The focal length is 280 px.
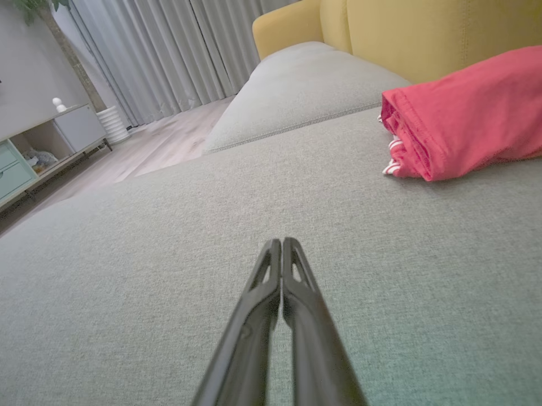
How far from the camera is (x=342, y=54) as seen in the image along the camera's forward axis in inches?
49.37

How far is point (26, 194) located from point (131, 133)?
4.894 feet

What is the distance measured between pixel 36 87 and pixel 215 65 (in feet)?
6.168

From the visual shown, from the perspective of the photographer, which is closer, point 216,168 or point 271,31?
point 216,168

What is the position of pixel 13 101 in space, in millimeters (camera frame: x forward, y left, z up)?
(2421, 2206, 876)

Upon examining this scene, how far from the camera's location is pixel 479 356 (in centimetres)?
12.5

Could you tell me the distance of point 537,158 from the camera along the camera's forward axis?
0.710 feet

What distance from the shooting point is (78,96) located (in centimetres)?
316.2

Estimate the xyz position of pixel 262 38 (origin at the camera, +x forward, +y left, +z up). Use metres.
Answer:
(2.661, 0.074, 1.506)

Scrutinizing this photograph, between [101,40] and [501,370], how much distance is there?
4.493 metres

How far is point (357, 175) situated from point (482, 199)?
10.2 centimetres

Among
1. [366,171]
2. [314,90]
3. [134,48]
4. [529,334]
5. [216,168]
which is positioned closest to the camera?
[529,334]

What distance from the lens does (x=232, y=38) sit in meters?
3.446

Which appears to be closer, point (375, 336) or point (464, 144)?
point (375, 336)

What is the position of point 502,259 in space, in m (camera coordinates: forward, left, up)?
(0.159, -0.140, -0.034)

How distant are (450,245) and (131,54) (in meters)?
4.273

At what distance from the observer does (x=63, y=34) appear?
2.908m

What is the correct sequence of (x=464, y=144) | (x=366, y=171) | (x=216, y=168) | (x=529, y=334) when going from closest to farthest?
(x=529, y=334), (x=464, y=144), (x=366, y=171), (x=216, y=168)

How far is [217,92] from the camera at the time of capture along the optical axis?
12.325 ft

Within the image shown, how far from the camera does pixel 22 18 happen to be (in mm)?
2687

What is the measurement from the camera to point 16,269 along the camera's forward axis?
0.339m

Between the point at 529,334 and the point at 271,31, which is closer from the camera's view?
the point at 529,334

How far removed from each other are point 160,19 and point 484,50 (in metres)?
3.799
